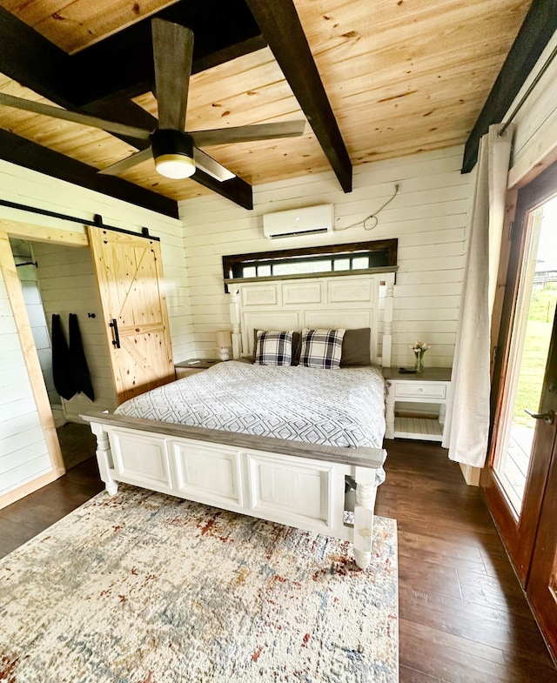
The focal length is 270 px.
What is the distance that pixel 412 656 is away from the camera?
1104mm

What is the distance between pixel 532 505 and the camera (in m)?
1.32

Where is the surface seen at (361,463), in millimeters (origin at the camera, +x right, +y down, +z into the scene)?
(403, 591, 1325)

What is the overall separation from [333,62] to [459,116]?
1.20 m

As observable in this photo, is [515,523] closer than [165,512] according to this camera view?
Yes

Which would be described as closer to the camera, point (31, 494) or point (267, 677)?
point (267, 677)

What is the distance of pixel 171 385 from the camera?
2383 millimetres

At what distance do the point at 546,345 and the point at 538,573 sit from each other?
1042mm

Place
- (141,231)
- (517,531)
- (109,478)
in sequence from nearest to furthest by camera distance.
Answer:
(517,531), (109,478), (141,231)

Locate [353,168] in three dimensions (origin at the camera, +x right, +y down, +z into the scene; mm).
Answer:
(788, -1813, 2861)

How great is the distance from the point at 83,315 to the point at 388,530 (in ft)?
12.4

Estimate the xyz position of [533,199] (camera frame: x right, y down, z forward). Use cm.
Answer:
(143, -80, 154)

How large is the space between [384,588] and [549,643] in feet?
2.05

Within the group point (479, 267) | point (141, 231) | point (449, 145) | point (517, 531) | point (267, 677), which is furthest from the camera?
point (141, 231)

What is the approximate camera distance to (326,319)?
3.15 metres

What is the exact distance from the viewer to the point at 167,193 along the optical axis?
343 centimetres

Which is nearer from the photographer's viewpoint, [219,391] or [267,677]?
[267,677]

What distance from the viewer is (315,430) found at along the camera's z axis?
152cm

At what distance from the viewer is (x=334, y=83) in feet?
5.59

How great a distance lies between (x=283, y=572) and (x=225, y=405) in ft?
3.23

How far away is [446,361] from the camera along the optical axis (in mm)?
2867

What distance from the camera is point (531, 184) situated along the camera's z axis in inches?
61.4

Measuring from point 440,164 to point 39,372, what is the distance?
160 inches
